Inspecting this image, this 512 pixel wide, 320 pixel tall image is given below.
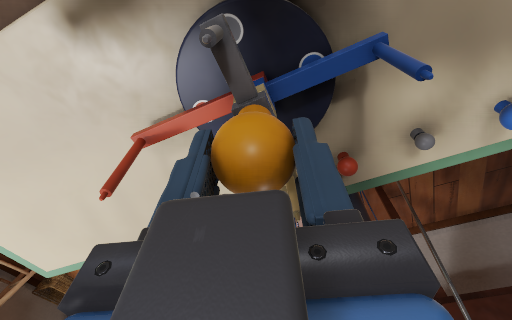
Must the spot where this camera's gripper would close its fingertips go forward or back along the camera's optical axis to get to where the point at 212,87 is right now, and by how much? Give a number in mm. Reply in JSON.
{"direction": "forward", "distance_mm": 66}

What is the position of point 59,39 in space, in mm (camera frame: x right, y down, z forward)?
(-172, -105, 218)

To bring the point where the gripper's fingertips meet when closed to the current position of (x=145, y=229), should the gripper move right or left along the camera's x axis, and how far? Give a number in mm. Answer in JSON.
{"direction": "left", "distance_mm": 40}

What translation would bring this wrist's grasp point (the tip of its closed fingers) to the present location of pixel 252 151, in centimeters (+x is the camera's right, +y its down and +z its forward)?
(-0.1, 0.7, -3.7)

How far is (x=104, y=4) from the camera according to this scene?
7.93 inches

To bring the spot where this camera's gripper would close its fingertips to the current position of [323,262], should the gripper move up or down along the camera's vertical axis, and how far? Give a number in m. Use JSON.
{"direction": "down", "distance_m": 0.037}

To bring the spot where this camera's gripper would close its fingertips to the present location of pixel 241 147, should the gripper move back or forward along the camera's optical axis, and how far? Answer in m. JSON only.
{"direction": "back", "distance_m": 0.036}

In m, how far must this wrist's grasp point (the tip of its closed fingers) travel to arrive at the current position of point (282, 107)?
0.090

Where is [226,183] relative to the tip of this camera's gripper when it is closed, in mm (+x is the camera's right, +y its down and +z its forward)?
(-15, 24, -26)

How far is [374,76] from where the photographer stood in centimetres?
23.5

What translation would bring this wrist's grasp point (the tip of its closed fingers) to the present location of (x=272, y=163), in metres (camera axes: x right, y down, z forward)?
(0.009, 0.013, -0.035)

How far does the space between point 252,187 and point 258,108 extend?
0.204ft

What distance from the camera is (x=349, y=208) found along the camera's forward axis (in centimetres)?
8.8

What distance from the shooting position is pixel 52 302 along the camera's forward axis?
2.060m

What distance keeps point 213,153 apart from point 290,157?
0.041 m

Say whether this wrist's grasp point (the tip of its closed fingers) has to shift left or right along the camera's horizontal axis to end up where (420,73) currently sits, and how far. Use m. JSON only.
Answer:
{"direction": "right", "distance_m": 0.092}

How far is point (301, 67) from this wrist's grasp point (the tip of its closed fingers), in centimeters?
8.3

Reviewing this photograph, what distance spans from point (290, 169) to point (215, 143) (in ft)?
0.138

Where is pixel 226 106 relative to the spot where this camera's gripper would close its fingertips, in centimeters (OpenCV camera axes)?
(-2.6, -3.7, 6.7)

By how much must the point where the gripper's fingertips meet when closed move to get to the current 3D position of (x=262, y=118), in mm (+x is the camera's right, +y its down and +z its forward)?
(4, -11, -28)
